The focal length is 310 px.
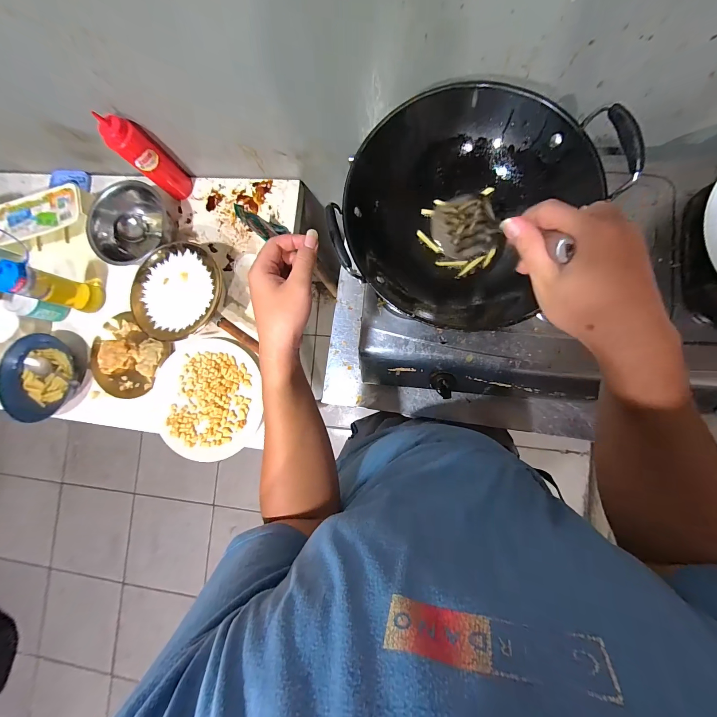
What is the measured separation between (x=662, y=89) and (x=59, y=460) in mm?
2365

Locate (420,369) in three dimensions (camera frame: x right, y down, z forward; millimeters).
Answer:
(101, 18, 504)

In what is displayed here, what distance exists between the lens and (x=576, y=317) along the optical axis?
23.2 cm

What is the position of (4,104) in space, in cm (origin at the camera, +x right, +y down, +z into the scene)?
(-63.9, -45.8, 56.0)

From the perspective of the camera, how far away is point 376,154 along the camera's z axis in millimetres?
441

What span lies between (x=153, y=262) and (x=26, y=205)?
34.8cm

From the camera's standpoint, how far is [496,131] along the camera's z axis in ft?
1.371

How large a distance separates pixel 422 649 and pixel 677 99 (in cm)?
67.8

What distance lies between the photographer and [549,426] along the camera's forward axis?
562 mm

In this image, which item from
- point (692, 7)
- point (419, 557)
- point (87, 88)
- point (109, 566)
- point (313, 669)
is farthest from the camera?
point (109, 566)

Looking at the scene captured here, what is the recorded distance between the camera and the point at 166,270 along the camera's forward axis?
64.7cm

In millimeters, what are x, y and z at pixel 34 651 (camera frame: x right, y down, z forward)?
(-1521, 1375, 1459)

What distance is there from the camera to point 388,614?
0.176 meters

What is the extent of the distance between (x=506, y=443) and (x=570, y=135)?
53.4cm

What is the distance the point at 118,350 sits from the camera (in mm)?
702

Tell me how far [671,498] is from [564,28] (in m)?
0.514

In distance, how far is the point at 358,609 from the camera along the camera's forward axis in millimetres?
181

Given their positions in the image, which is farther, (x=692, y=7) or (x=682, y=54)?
(x=682, y=54)

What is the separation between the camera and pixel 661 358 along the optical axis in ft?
0.709

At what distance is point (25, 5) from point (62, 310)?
0.541 meters

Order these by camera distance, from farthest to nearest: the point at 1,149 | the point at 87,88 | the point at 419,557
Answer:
1. the point at 1,149
2. the point at 87,88
3. the point at 419,557

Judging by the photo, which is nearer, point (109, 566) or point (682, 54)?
point (682, 54)

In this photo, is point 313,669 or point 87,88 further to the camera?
point 87,88
